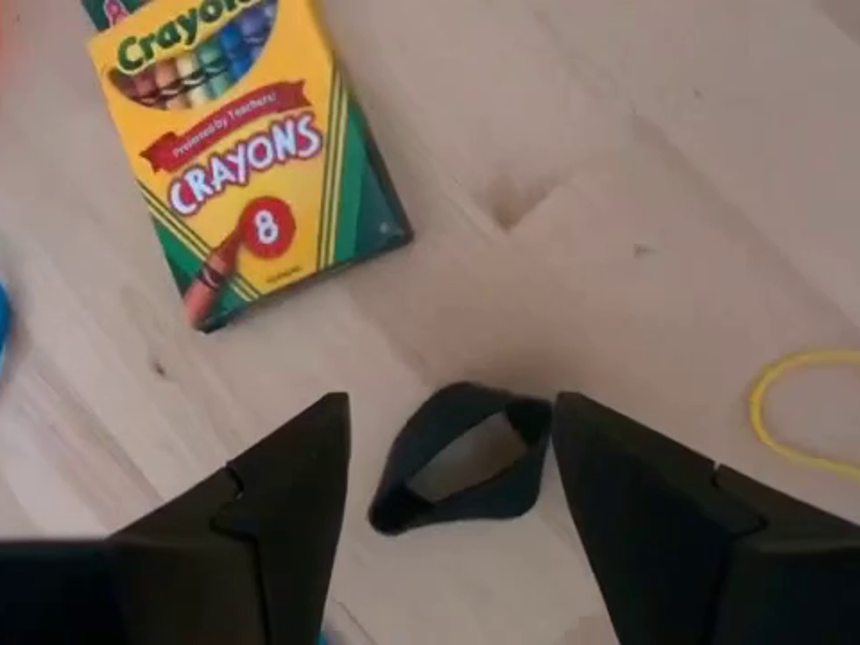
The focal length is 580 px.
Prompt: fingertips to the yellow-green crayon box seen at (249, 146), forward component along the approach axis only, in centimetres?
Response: Approx. 7.9 centimetres.

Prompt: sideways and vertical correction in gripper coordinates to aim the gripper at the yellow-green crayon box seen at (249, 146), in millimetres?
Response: 55 millimetres left, then 43 millimetres up.

